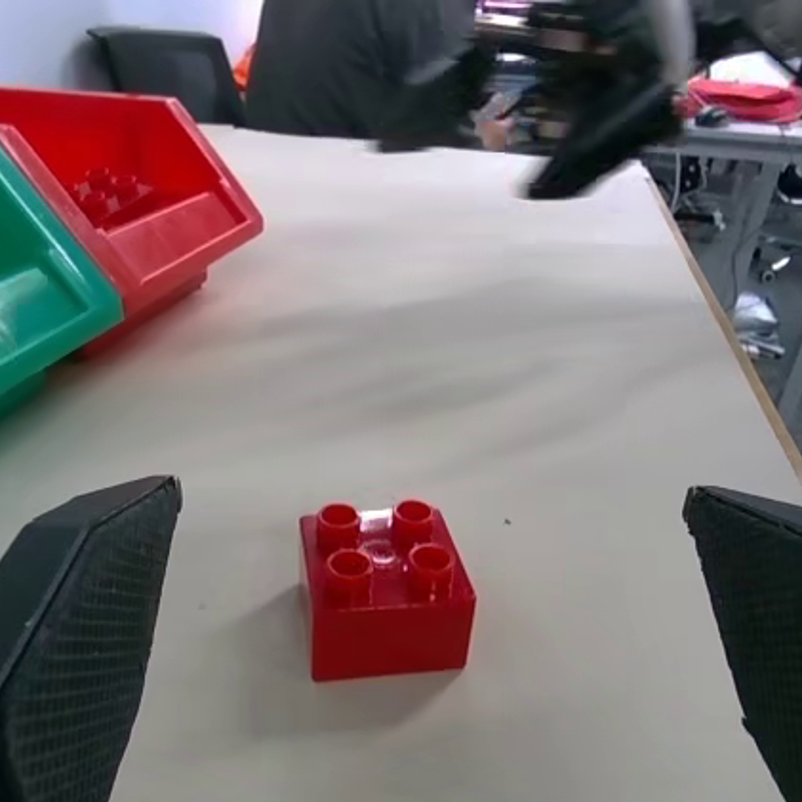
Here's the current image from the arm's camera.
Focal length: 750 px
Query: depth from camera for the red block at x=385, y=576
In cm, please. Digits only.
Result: 15.4
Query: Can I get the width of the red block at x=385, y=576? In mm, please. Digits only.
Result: 33
